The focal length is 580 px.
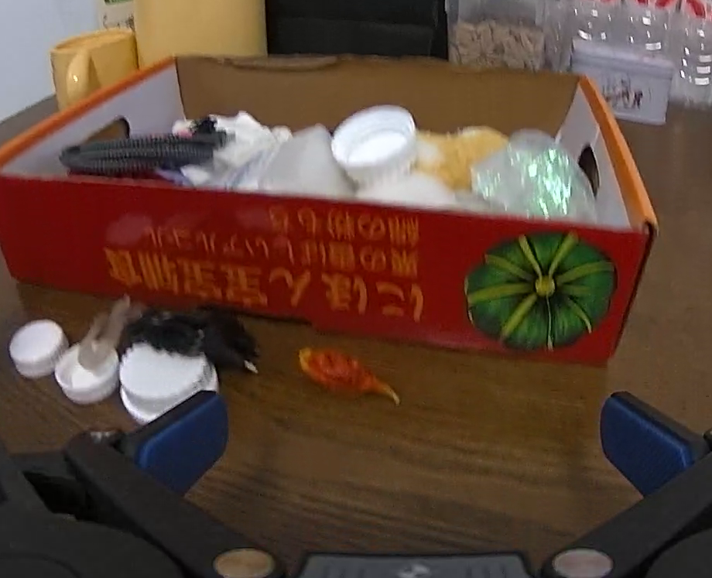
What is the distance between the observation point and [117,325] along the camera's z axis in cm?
24.7

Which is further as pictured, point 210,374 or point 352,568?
point 210,374

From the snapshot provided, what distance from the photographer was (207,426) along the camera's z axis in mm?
125

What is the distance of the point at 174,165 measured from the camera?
28.5cm

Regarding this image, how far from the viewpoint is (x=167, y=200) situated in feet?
0.760

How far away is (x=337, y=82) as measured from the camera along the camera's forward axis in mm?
417

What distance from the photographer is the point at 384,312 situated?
0.243 m

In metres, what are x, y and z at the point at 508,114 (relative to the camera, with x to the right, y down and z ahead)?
(0.110, -0.129, 0.399)

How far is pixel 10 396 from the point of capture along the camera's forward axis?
0.746 feet

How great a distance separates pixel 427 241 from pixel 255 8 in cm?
43.7

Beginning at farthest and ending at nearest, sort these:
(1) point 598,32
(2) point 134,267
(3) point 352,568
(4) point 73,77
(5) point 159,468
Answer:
1. (1) point 598,32
2. (4) point 73,77
3. (2) point 134,267
4. (5) point 159,468
5. (3) point 352,568

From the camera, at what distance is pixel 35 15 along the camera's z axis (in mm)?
866

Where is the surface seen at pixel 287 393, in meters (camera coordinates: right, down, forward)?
(-0.028, 0.043, 0.232)

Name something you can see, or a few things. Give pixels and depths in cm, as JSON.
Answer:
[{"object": "open red cardboard box", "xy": [337, 259], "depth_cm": 23.0}, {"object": "dark tuft", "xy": [190, 333], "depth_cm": 22.9}, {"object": "orange scrap", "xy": [341, 371], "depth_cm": 22.6}]

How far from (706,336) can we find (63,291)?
0.340 m

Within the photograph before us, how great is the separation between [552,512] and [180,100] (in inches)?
16.54

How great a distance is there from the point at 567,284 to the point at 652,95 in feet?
1.288

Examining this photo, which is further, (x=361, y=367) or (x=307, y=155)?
(x=307, y=155)
